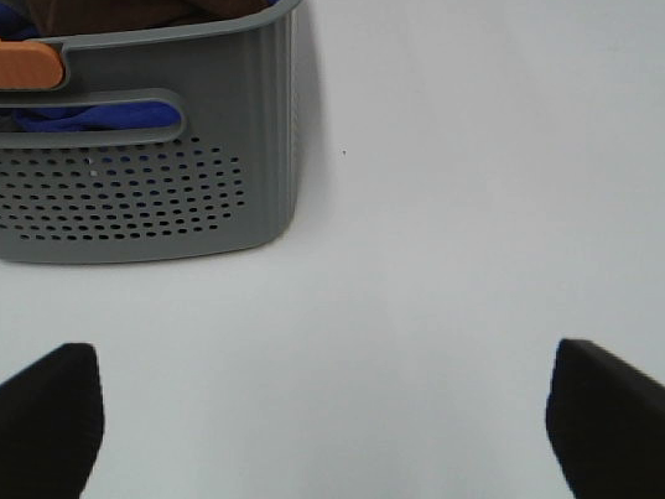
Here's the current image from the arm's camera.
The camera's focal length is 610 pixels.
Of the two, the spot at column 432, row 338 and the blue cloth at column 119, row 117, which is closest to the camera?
the blue cloth at column 119, row 117
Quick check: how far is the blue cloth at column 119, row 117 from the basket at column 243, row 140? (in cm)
7.0 cm
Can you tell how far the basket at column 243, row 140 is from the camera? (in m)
0.362 m
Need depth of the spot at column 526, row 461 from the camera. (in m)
0.363 m
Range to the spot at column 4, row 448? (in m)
0.087 m
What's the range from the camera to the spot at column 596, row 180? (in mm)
506 mm
